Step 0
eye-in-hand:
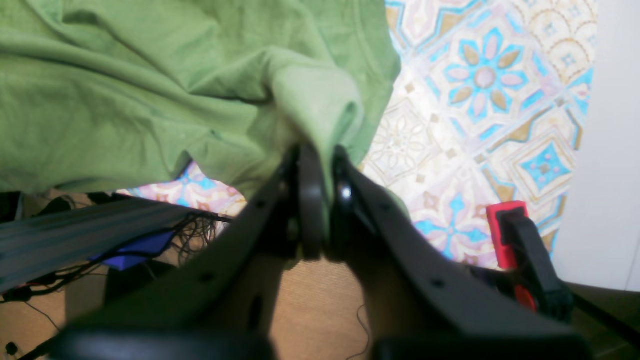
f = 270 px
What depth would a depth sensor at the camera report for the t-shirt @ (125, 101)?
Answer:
The t-shirt @ (125, 101) is at a depth of 0.224 meters.
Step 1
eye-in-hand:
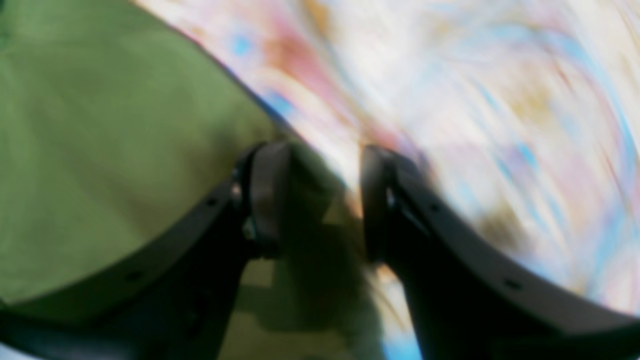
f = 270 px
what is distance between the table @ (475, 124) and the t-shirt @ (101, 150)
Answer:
The real-world distance between the table @ (475, 124) and the t-shirt @ (101, 150) is approximately 0.176 meters.
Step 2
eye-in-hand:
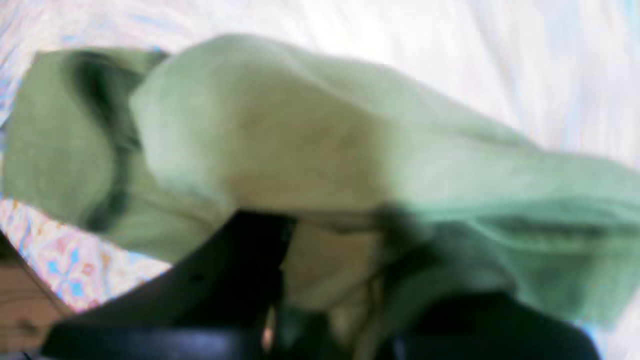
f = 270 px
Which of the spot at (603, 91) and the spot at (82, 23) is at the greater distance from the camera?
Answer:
When the spot at (603, 91) and the spot at (82, 23) are compared by camera distance, the farther is the spot at (82, 23).
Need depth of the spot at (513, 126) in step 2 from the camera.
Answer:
The distance between the lens and the spot at (513, 126) in step 2 is 0.159 meters.
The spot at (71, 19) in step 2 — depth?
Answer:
The distance between the lens and the spot at (71, 19) in step 2 is 0.272 meters.
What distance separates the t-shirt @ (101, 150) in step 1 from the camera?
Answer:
The depth of the t-shirt @ (101, 150) in step 1 is 0.136 meters.
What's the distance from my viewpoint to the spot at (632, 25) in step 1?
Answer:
The photo places the spot at (632, 25) in step 1 at a depth of 0.098 meters.
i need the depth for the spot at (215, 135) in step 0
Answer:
The spot at (215, 135) in step 0 has a depth from the camera of 0.222 meters.
